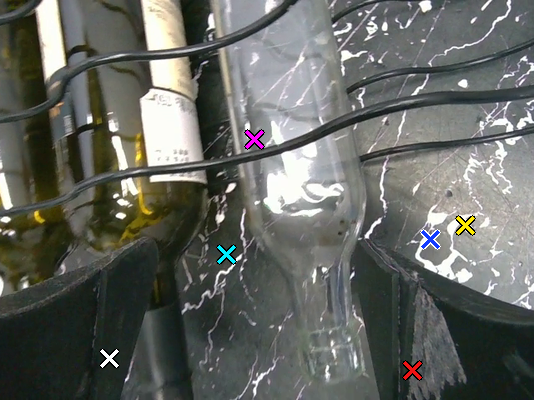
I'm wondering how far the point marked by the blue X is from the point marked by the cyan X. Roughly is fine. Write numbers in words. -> One hundred twenty-five millimetres.
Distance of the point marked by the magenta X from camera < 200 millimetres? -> Yes.
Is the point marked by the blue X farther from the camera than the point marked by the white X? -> Yes.
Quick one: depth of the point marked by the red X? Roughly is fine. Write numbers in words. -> Ninety-one millimetres.
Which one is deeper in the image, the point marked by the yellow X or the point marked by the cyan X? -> The point marked by the cyan X.
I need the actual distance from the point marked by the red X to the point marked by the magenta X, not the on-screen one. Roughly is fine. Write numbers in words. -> One hundred nine millimetres.
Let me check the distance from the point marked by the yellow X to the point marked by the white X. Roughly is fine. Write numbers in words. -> One hundred seventy-nine millimetres.
